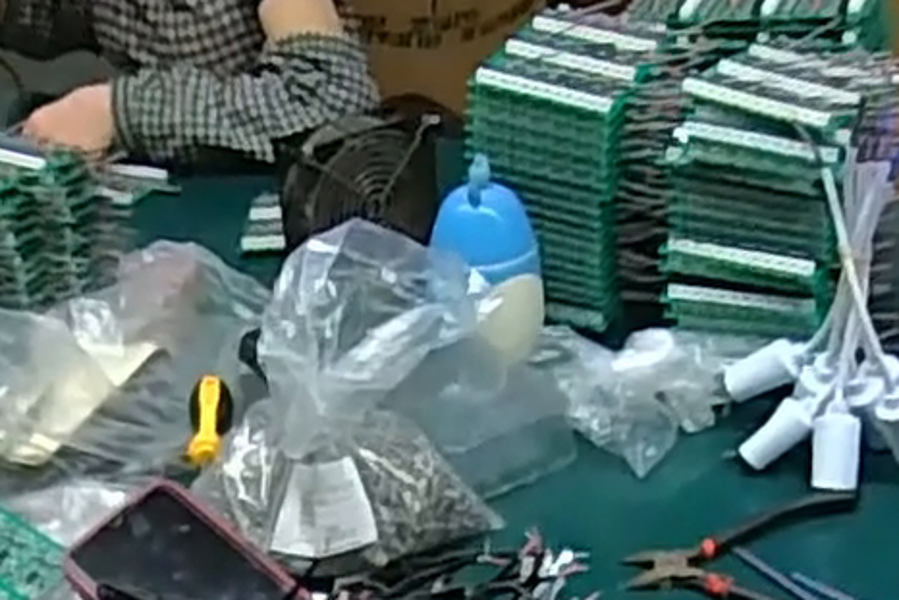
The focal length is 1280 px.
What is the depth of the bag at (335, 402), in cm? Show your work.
Edge pixels: (353, 219), (353, 573)
Actual size ~ 20.3 cm
Apparent size = 573 - 219 = 354 px
Depth = focal length * actual size / apparent size = 1280 * 20.3 / 354 = 73.4 cm
